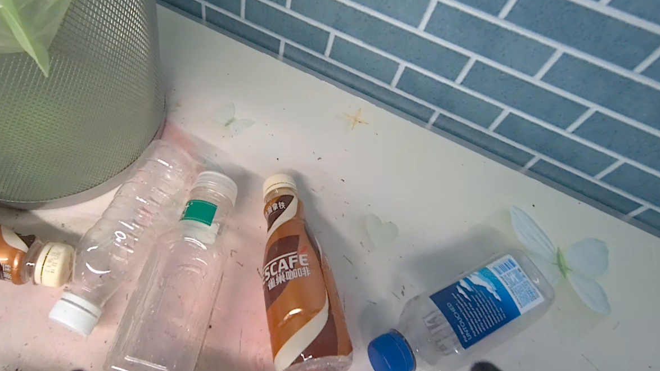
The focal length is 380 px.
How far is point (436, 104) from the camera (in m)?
0.474
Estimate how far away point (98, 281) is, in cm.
29.4
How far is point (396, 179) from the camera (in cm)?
42.2
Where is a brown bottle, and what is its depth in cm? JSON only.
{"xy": [304, 315], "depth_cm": 27.2}
